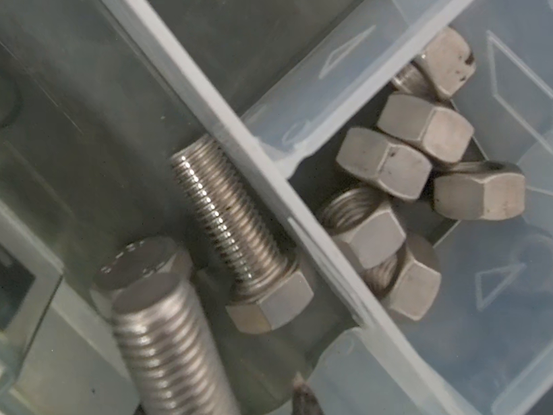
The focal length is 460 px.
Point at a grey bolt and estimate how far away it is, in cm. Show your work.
Pixel: (272, 295)
Edge pixels: (176, 154), (287, 322)
Size in pixels = √((287 - 176)² + (322 - 154)²) = 201 px
Physical size ≈ 5.0 cm
Depth = focal length · physical size / size in pixels = 460 · 5.0 / 201 = 11.4 cm
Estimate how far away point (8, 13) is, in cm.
11.8
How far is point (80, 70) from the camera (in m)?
0.122
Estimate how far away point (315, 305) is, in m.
0.147
